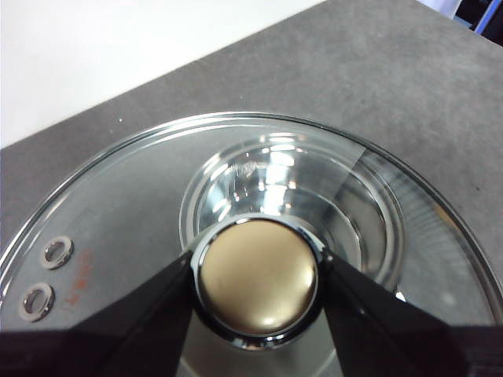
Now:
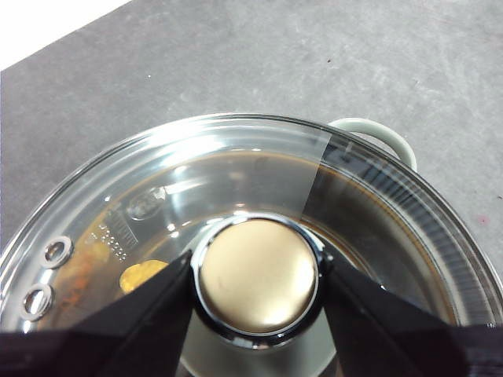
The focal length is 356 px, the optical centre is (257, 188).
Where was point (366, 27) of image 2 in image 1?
[395, 81]
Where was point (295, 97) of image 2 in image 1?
[335, 123]
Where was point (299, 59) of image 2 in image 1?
[342, 98]
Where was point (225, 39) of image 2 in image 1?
[294, 78]
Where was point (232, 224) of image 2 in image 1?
moved
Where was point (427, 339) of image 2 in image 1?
on the gripper
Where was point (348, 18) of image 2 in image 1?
[383, 73]
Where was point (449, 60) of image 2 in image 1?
[451, 112]
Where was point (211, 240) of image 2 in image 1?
moved
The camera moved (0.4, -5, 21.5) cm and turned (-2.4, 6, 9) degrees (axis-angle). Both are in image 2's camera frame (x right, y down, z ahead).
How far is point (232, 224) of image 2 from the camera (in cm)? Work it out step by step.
Same point in image 1: it moved, so can't triangulate
Depth by eye ≈ 12.3 cm
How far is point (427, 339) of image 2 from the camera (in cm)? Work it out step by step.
Same point in image 1: it moves with the camera, so can't triangulate
Depth by eye ≈ 6.1 cm
